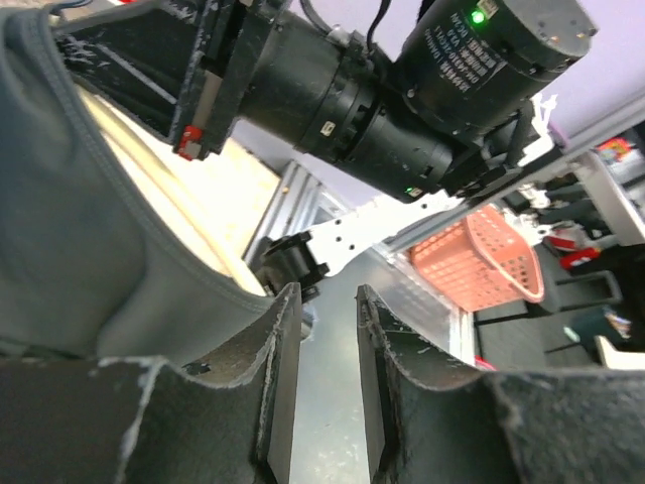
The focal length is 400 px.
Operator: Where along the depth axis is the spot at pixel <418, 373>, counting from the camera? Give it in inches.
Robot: 2.8 inches.
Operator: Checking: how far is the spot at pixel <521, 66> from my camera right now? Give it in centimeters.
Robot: 14.1 centimeters.
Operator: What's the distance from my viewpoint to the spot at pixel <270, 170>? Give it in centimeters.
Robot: 75.1 centimeters.
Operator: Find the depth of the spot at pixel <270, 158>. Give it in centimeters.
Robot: 77.7 centimeters.
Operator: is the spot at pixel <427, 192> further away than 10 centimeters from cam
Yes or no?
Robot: Yes.
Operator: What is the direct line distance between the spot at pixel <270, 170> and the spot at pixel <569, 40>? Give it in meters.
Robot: 0.648 meters.
